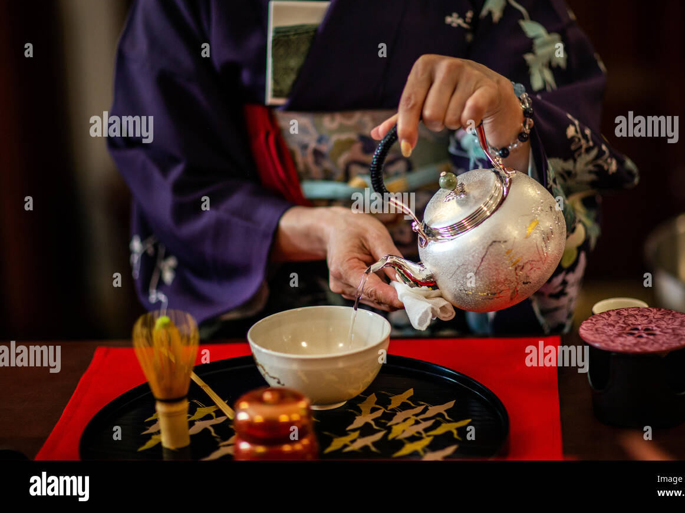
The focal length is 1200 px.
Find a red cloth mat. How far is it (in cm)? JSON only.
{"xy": [454, 355], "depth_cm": 118.1}
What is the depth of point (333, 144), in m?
1.362
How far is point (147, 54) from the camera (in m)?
1.366
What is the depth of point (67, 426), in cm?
103.3
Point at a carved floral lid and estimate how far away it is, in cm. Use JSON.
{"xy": [641, 331], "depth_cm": 100.4}
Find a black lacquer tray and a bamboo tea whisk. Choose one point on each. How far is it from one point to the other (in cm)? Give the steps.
Black lacquer tray: pixel (343, 431), depth ≈ 99.3 cm
Bamboo tea whisk: pixel (168, 368), depth ≈ 96.0 cm
Gap across the image ≈ 14.9 cm
Depth gap = 99.3 - 96.0 = 3.3 cm
Total distance = √(gap across the image² + depth gap²) = √(14.9² + 3.3²) = 15.3 cm
